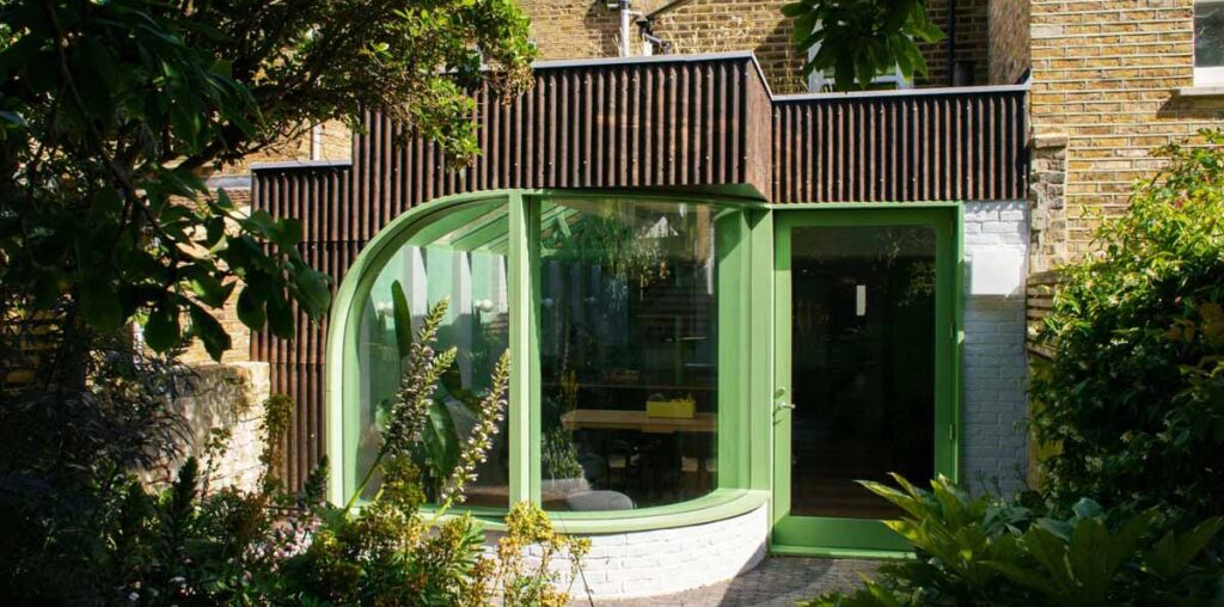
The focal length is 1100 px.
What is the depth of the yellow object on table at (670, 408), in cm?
739.8
